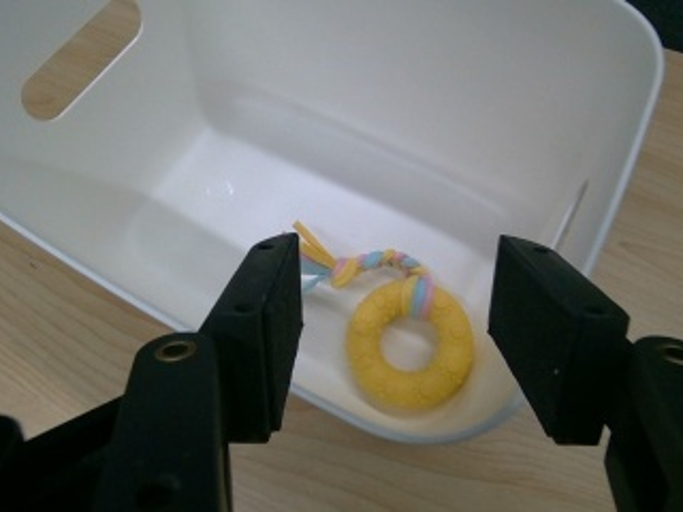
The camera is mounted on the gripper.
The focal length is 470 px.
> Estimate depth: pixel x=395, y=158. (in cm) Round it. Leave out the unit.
31
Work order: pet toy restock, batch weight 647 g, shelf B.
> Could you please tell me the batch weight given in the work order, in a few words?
647 g
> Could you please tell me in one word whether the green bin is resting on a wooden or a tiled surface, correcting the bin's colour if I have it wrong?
White
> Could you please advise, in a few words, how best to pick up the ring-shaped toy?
Grip the ring's rim gently
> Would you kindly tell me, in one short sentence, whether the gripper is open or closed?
The gripper is open.
